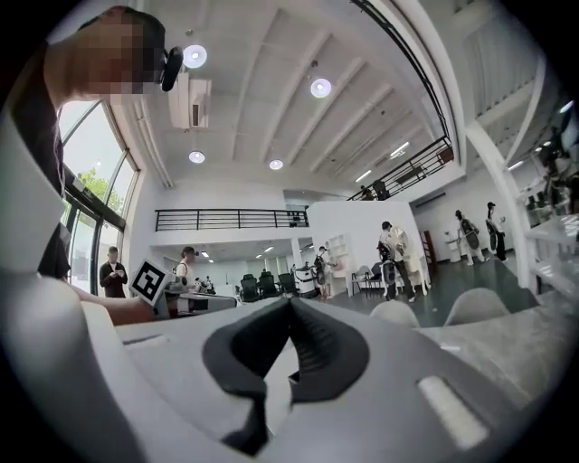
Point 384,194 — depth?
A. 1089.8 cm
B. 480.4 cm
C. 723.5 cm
B.
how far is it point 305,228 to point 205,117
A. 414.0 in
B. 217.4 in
B.
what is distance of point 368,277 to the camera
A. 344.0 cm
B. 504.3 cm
A.
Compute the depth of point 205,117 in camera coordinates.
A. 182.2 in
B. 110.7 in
B.
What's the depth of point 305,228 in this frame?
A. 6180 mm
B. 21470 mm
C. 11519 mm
A.
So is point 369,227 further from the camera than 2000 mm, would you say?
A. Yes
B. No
A.
